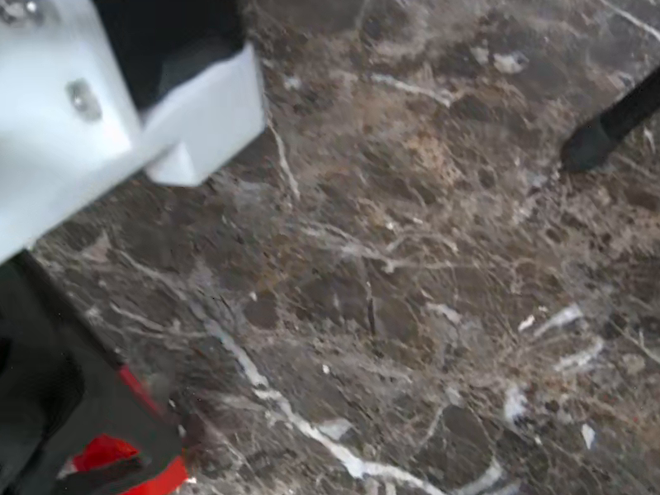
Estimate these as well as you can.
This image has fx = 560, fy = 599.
Of the spot at (302, 206) and the spot at (249, 108), the one with the larger depth is the spot at (302, 206).
Looking at the spot at (192, 145) and the spot at (150, 383), what sits nearer the lens is the spot at (192, 145).
A straight line from the spot at (150, 383) to the spot at (435, 224) would be 15 cm long.
